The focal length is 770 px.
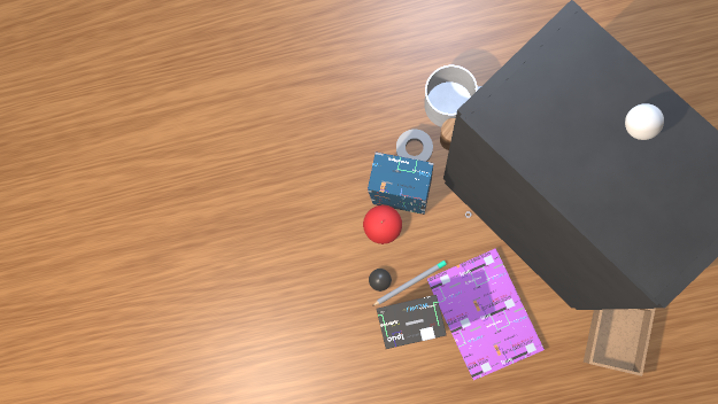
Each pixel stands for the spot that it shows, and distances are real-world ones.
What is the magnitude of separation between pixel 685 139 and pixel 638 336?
52.5 cm

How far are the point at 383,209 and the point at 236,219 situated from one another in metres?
0.275

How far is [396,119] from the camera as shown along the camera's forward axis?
1.396 m

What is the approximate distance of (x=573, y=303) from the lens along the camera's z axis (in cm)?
127.4

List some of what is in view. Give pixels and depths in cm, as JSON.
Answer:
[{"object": "pen", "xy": [410, 282], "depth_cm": 134.3}, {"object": "tray", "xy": [619, 339], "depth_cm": 131.1}, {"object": "ball", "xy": [379, 279], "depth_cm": 131.7}]

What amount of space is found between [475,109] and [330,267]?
0.542 meters

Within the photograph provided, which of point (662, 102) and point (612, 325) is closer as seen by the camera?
point (662, 102)

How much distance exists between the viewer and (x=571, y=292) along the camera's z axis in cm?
121.1

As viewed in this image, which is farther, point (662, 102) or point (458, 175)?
point (458, 175)

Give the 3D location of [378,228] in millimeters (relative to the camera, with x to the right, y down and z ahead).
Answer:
(33, 46, 1309)

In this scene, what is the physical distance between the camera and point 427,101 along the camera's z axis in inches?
51.33

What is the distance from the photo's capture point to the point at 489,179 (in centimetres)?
104.7

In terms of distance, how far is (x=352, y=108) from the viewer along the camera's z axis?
4.611 ft

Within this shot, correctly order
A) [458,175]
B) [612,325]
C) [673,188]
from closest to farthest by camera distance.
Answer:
[673,188] → [458,175] → [612,325]

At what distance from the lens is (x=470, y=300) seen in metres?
1.321

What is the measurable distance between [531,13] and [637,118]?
600 millimetres

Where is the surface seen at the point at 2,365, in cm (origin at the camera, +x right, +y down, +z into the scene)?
(-65.9, 30.3, 138.4)

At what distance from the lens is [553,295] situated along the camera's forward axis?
4.371ft
